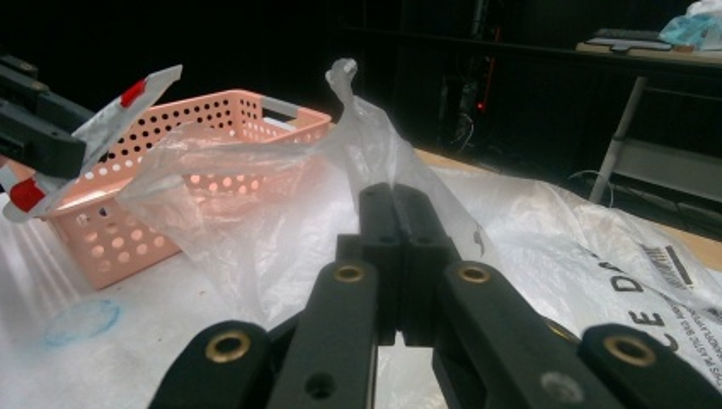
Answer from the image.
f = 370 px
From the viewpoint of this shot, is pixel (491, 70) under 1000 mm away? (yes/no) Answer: No
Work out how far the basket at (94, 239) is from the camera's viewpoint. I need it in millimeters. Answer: 283 mm
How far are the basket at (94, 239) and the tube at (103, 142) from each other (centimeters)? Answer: 14.4 cm
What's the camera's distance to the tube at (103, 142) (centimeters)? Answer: 17.8 cm
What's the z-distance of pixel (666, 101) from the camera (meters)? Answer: 1.258 m
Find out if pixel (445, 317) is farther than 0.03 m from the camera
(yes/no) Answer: Yes
